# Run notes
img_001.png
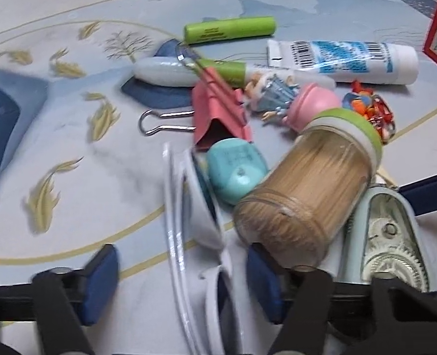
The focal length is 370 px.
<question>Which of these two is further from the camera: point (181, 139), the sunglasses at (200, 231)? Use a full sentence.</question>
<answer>Between the sunglasses at (200, 231) and point (181, 139), the one that lies farther from the camera is point (181, 139).</answer>
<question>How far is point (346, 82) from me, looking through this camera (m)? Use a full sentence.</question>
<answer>The z-distance from the camera to point (346, 82) is 0.269 m.</answer>
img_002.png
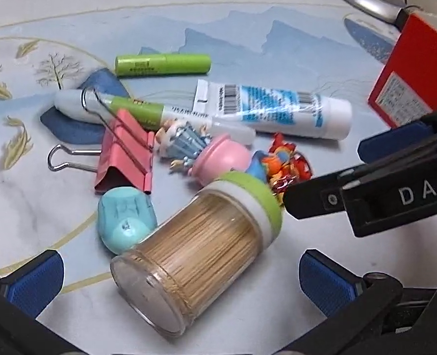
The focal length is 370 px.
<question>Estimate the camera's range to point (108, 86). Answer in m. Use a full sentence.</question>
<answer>The estimated depth of point (108, 86) from the camera is 0.278 m.</answer>
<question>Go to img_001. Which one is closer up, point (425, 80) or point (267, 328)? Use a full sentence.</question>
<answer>Looking at point (425, 80) and point (267, 328), what sits nearer the lens is point (267, 328).</answer>
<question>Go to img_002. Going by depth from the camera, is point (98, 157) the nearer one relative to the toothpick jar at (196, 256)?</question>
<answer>no</answer>
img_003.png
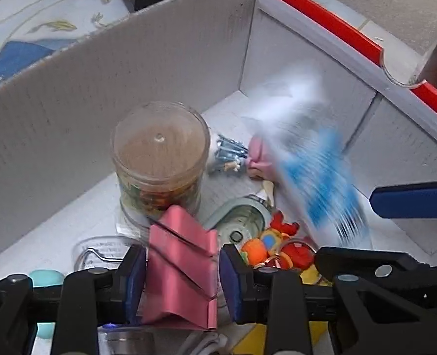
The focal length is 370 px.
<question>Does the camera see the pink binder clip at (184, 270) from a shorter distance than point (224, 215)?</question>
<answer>yes</answer>
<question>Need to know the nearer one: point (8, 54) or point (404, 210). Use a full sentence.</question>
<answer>For point (8, 54) versus point (404, 210), closer to the camera is point (404, 210).</answer>
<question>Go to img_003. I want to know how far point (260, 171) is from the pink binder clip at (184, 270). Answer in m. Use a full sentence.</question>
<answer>A straight line from point (260, 171) to the pink binder clip at (184, 270) would be 0.107 m long.</answer>
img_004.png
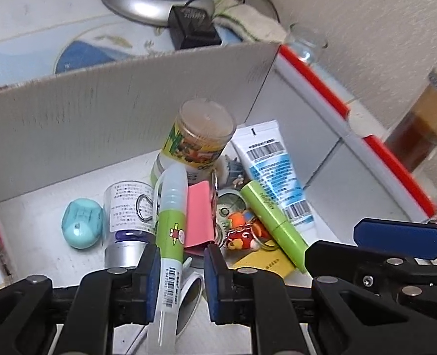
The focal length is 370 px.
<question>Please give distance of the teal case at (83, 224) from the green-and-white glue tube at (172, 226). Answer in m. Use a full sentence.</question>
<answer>From the teal case at (83, 224) to the green-and-white glue tube at (172, 226) it is 0.068 m.</answer>
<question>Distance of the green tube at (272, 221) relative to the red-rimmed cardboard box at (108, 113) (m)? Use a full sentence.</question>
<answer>The direct distance between the red-rimmed cardboard box at (108, 113) and the green tube at (272, 221) works out to 0.148 m.</answer>
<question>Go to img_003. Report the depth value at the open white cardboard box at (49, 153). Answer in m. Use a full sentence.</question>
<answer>The distance from the camera to the open white cardboard box at (49, 153) is 0.182 m.</answer>
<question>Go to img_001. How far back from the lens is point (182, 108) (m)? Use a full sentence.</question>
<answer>From where the picture was taken, point (182, 108) is about 0.241 m away.</answer>
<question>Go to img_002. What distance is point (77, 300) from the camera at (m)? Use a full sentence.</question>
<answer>The range from the camera to point (77, 300) is 0.166 m.</answer>
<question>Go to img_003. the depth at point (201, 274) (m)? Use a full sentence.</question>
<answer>Point (201, 274) has a depth from the camera of 0.150 m.</answer>
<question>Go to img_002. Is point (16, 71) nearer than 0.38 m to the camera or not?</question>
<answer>yes</answer>
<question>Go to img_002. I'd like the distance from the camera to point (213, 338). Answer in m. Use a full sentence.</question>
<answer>The image puts point (213, 338) at a depth of 0.171 m.</answer>
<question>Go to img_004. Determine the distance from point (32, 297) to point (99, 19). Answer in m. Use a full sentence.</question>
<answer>The Euclidean distance from point (32, 297) to point (99, 19) measures 0.466 m.</answer>
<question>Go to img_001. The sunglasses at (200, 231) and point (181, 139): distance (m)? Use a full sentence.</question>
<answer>distance from the sunglasses at (200, 231) to point (181, 139) is roughly 0.078 m</answer>
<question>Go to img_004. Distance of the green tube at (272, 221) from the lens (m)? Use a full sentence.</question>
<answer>The green tube at (272, 221) lies at roughly 0.274 m from the camera.</answer>
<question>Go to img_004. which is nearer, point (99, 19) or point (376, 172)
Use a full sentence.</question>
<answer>Of point (376, 172) and point (99, 19), the one nearer the lens is point (376, 172).</answer>
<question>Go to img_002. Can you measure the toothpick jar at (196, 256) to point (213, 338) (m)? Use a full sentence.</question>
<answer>Between the toothpick jar at (196, 256) and point (213, 338), the distance is 0.051 m.</answer>
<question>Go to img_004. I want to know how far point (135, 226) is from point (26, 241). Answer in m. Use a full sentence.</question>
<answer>Measured in 3D, the distance from point (135, 226) to point (26, 241) is 0.090 m.</answer>
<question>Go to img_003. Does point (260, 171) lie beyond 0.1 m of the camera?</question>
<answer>yes</answer>
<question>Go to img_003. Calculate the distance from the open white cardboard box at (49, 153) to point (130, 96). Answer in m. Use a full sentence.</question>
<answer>The direct distance between the open white cardboard box at (49, 153) and point (130, 96) works out to 0.057 m.</answer>
